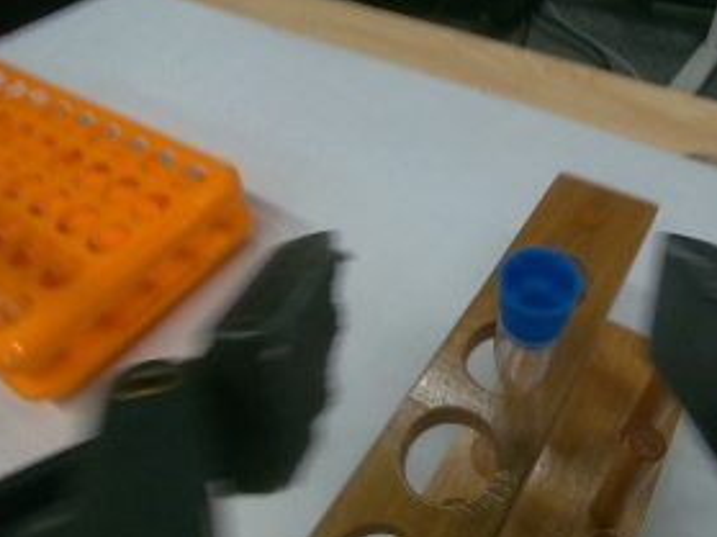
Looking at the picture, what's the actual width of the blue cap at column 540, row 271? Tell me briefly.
Roughly 0.015m.
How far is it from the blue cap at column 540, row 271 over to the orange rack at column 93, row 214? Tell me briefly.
About 0.222m.
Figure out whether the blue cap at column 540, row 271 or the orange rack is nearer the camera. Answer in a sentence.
I'd say the blue cap.
